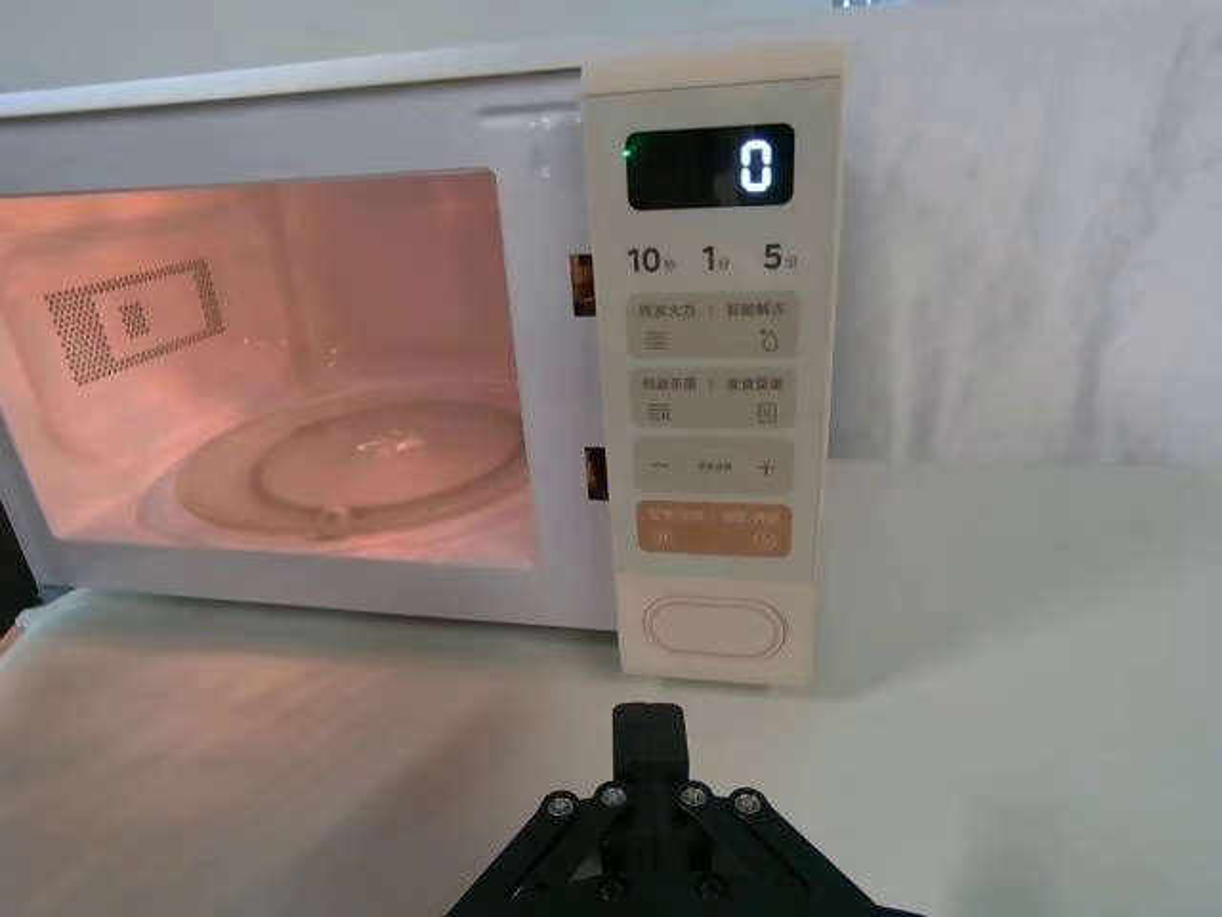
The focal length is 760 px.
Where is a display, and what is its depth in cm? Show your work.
Location: (701, 167)
Opposite edges: (627, 170), (791, 164)
Apparent size = sqrt((791 - 627)^2 + (170 - 164)^2) = 164 px
True size: about 5.1 cm
Depth = focal length * true size / apparent size = 760 * 5.1 / 164 = 23.6 cm
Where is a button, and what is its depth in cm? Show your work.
Location: (690, 625)
Opposite edges: (643, 623), (783, 630)
Apparent size = sqrt((783 - 643)^2 + (630 - 623)^2) = 140 px
True size: about 5.7 cm
Depth = focal length * true size / apparent size = 760 * 5.7 / 140 = 30.9 cm
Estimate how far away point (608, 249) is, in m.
0.252
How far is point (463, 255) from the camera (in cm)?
54.7
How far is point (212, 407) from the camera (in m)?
0.481
